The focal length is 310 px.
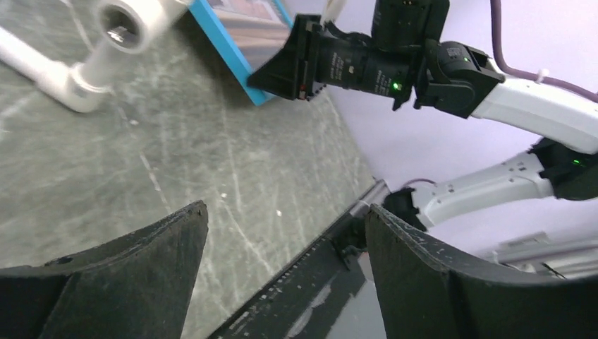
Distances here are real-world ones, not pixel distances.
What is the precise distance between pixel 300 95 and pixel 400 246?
1.032 ft

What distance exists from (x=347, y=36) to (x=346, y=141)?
0.456 meters

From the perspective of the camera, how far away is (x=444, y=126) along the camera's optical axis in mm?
774

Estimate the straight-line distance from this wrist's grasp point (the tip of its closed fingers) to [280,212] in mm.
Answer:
347

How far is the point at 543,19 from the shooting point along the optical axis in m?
0.635

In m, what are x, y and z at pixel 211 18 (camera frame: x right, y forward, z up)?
(-0.115, 0.405, 0.204)

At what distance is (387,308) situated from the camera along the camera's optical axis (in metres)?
0.111

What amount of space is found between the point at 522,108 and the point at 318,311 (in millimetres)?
383

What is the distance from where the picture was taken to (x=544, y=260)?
27.98 inches

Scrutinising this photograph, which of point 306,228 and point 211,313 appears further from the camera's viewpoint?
point 306,228

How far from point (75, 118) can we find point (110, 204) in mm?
96

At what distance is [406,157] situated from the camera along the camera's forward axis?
2.762 ft

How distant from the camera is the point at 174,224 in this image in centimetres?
10.9

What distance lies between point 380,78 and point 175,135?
0.265m

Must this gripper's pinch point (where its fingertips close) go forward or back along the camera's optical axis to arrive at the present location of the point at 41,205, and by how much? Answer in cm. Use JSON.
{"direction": "forward", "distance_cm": 11.0}

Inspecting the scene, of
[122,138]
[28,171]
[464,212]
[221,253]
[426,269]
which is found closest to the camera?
[426,269]

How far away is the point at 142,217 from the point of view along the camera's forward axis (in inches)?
12.65

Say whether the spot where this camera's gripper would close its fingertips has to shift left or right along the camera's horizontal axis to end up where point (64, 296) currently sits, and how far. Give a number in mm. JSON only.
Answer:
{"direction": "left", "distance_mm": 39}

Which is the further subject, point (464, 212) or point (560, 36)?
point (560, 36)

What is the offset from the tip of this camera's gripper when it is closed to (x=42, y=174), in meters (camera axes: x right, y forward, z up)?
(-0.222, 0.119, 0.014)

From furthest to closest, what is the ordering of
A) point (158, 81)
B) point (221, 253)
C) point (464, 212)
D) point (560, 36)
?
point (560, 36), point (464, 212), point (158, 81), point (221, 253)

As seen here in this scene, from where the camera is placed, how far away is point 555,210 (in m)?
0.708

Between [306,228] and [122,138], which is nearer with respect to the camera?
[122,138]

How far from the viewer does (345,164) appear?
2.454 feet

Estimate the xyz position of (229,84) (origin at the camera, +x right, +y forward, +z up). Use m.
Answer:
(-0.117, 0.520, 0.149)

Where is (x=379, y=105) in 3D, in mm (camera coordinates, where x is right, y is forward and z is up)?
(227, 844, 183)

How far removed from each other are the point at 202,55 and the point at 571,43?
0.736 meters
